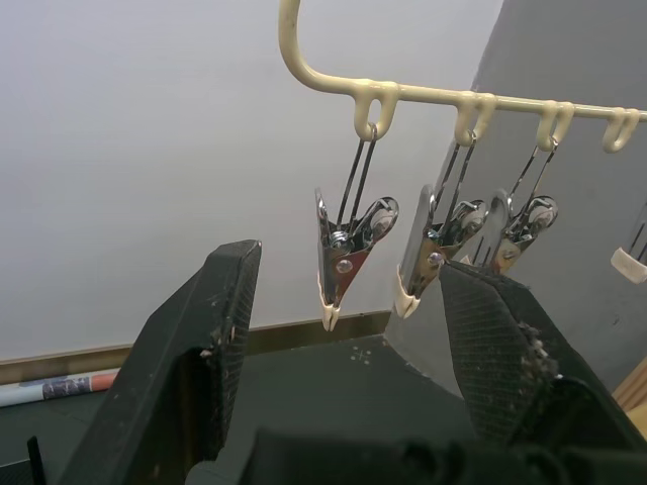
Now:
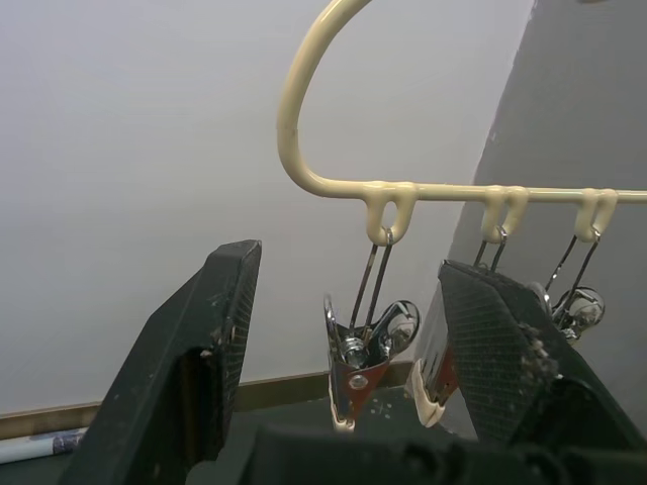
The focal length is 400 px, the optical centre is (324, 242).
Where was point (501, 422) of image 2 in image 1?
on the gripper
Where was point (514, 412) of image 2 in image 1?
on the gripper
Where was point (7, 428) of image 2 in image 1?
out of view
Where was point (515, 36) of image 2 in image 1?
out of view
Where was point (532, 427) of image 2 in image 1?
on the gripper
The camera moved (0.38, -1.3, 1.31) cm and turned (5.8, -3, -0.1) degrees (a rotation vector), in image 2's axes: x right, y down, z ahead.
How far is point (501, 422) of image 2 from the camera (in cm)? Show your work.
Match in image 1: it moves with the camera, so can't triangulate
Depth ≈ 7.2 cm
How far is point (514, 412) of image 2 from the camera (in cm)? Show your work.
Match in image 1: it moves with the camera, so can't triangulate
Depth ≈ 6.8 cm
